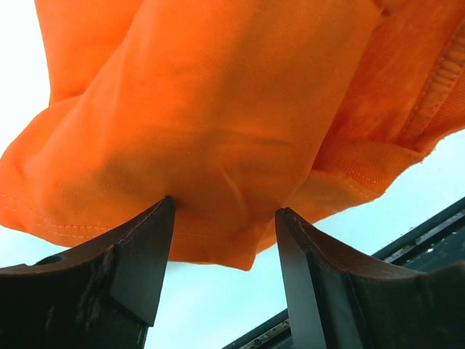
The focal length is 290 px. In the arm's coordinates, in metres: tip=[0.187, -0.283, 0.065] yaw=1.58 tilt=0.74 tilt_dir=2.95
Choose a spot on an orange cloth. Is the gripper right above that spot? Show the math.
Orange cloth: pixel (218, 145)
Going straight down, the gripper lands at: (222, 213)
Offset right in the image ≈ -0.005 m
Offset up in the image ≈ 0.036 m
Image right, in the arm's axes = (cos(yaw), sin(yaw)) = (cos(1.58), sin(1.58)) = (-0.009, 1.000)
Image up, in the arm's axes = (-sin(yaw), cos(yaw)) = (-1.000, -0.009)
Move = offset right · image right + offset up · image up = -0.005 · (-0.009, 1.000) + 0.036 · (-1.000, -0.009) = (-0.036, -0.005) m
Target = tip + move = (0.187, -0.283) + (-0.036, -0.005) = (0.151, -0.288) m
Distance to move = √((-0.036)² + (-0.005)²) = 0.036 m
Lined up (within 0.02 m)? 0.036 ≥ 0.02, so no
